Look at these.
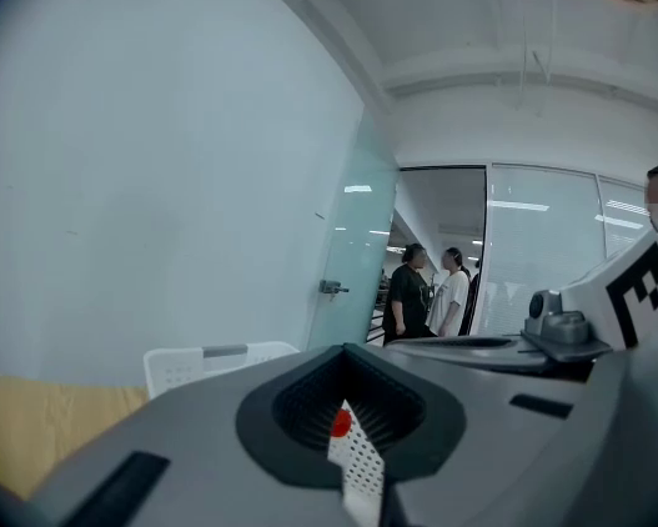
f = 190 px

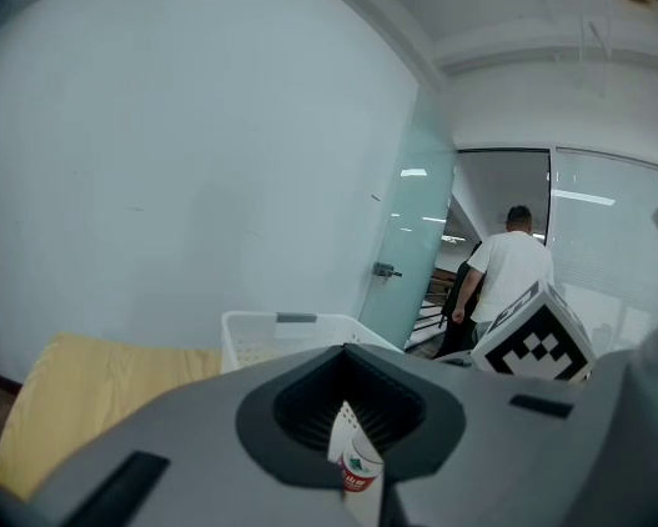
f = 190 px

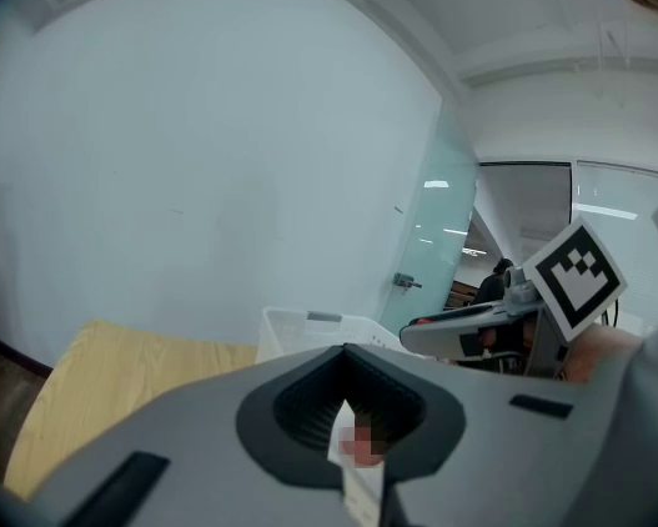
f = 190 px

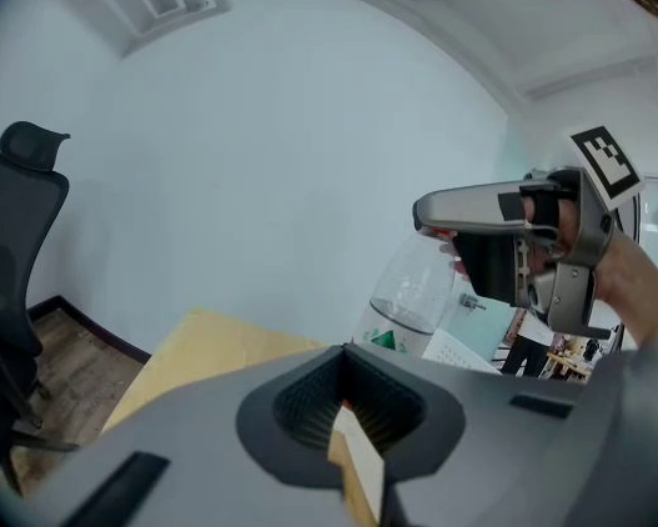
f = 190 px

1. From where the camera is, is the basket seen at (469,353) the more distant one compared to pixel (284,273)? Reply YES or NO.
NO
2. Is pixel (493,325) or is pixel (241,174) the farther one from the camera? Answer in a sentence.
Given pixel (493,325) and pixel (241,174), the farther one from the lens is pixel (493,325).
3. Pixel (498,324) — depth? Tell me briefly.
Along the camera's viewing axis, pixel (498,324) is 1.11 metres out.
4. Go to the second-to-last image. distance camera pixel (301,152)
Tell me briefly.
The z-distance from the camera to pixel (301,152) is 0.73 metres.
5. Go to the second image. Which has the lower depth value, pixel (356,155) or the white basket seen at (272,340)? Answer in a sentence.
In the comparison between pixel (356,155) and the white basket seen at (272,340), the closer to the camera is the white basket seen at (272,340).
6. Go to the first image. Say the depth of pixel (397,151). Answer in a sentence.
From where the picture was taken, pixel (397,151) is about 1.89 metres away.
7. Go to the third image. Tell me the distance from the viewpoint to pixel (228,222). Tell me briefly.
The scene depth at pixel (228,222) is 0.67 metres.
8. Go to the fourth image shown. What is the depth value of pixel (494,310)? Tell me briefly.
The distance from the camera to pixel (494,310) is 1.06 metres.
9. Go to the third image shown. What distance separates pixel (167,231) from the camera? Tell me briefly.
The camera's distance to pixel (167,231) comes out to 0.57 metres.
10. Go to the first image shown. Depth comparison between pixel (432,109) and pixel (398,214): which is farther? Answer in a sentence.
Of the two, pixel (432,109) and pixel (398,214), the farther is pixel (398,214).
